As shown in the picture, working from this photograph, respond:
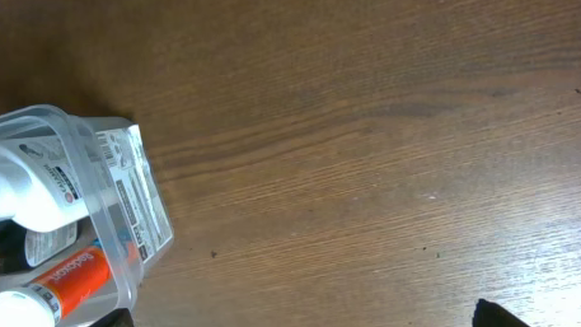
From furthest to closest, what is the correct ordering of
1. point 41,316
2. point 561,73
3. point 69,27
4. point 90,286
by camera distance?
point 69,27
point 561,73
point 90,286
point 41,316

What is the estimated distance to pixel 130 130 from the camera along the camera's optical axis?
1.020 ft

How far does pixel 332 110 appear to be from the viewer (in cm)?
30.3

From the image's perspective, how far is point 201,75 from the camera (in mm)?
311

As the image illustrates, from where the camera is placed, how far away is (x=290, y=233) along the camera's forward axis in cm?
32.2

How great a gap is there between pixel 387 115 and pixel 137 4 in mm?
201

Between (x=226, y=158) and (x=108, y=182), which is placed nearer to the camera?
(x=108, y=182)

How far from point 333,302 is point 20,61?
1.029ft

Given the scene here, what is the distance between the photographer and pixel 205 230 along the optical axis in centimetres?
33.0

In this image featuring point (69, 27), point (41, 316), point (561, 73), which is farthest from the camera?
point (69, 27)

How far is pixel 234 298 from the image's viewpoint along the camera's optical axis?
337mm

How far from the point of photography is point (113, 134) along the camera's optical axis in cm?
28.5

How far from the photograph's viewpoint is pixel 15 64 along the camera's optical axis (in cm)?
32.6

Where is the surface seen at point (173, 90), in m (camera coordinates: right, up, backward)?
(-0.089, 0.055, -0.315)

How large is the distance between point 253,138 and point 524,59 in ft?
0.645

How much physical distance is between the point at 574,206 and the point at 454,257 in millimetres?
91

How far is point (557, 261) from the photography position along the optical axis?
0.302 m

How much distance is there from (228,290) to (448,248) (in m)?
0.177

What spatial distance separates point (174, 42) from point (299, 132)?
4.50 inches

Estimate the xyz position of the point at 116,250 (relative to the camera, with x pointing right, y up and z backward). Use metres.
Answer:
(-0.100, -0.050, -0.234)

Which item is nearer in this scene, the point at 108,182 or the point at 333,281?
the point at 108,182

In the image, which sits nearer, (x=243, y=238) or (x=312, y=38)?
(x=312, y=38)

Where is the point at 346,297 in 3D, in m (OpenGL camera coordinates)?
(0.045, -0.107, -0.325)
